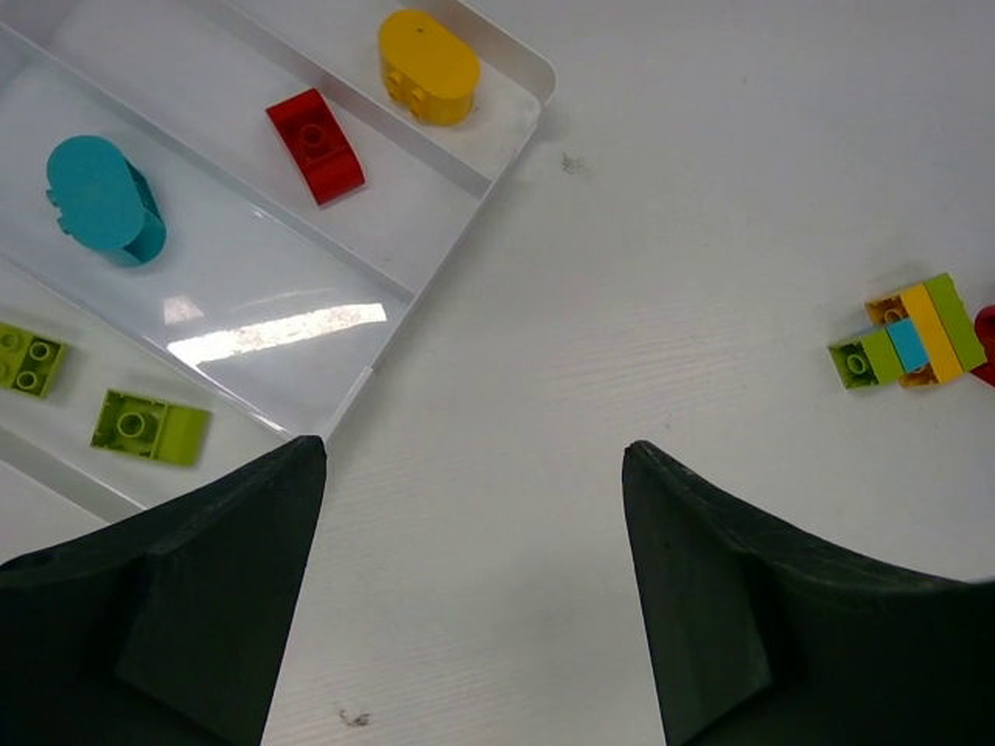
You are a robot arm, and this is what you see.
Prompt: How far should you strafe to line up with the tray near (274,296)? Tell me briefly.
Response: Laterally, the tray near (274,296) lies away from the gripper tips by 121 mm left.

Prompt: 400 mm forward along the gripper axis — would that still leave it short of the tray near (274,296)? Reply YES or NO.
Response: NO.

